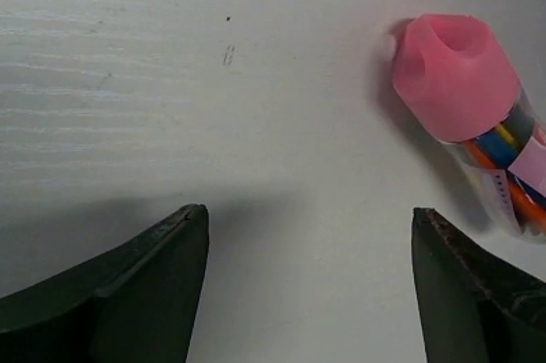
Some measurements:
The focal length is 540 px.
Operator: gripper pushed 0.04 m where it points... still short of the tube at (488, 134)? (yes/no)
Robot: Yes
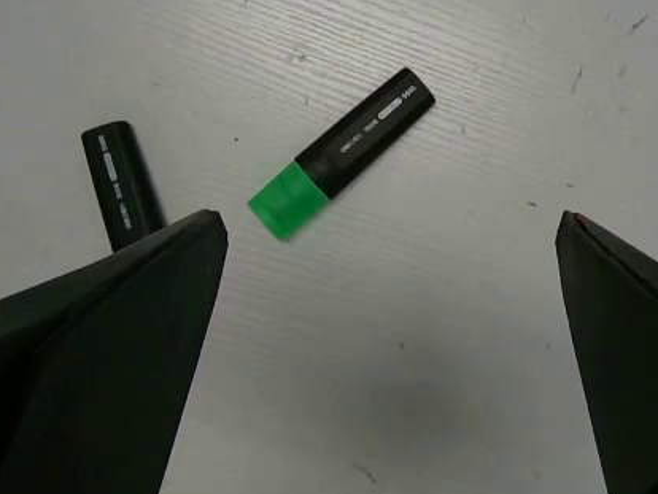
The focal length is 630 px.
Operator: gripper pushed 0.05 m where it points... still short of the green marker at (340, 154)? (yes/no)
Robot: Yes
